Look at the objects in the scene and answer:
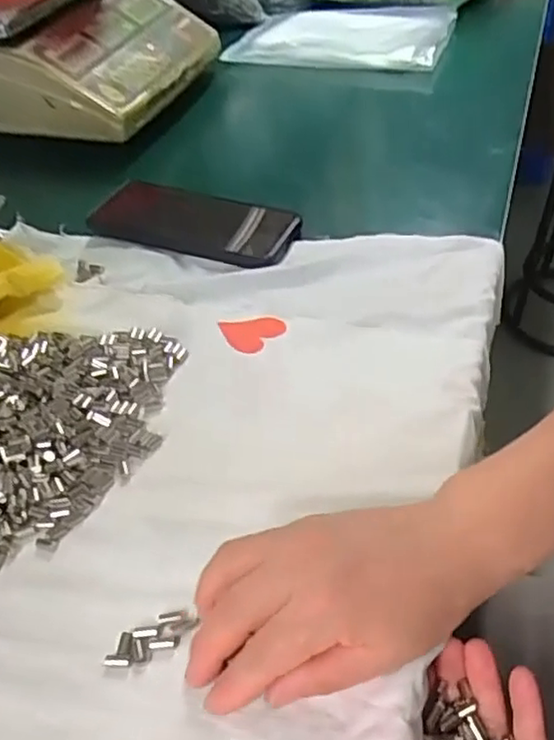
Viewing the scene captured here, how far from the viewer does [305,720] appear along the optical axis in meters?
0.25

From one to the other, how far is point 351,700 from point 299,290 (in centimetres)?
31.1

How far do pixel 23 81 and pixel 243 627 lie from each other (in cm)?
60.9

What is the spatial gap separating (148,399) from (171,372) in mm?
28

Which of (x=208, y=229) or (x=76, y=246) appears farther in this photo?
(x=208, y=229)

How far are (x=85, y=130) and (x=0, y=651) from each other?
0.53 metres

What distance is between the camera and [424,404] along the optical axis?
399 millimetres

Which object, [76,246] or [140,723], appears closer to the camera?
[140,723]

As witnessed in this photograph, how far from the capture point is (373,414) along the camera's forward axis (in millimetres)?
397

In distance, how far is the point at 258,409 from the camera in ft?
1.36

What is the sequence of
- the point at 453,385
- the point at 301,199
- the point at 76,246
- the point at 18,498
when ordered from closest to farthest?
1. the point at 18,498
2. the point at 453,385
3. the point at 76,246
4. the point at 301,199

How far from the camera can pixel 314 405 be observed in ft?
1.35

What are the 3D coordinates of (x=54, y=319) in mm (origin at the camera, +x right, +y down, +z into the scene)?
(-157, -30, 502)

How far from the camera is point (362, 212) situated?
109.2 centimetres

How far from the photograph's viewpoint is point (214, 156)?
1.01 meters

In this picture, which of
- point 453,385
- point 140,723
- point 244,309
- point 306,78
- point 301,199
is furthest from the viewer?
point 301,199

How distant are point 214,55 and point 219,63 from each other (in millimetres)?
12

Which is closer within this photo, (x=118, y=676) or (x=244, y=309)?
(x=118, y=676)

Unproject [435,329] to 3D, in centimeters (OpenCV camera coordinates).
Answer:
(11.0, -2.5, 45.4)

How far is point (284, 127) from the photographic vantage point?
3.196ft

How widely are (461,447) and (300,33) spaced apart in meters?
0.75

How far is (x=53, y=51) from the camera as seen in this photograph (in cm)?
69.9

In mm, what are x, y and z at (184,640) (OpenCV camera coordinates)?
(-43, 126, 288)
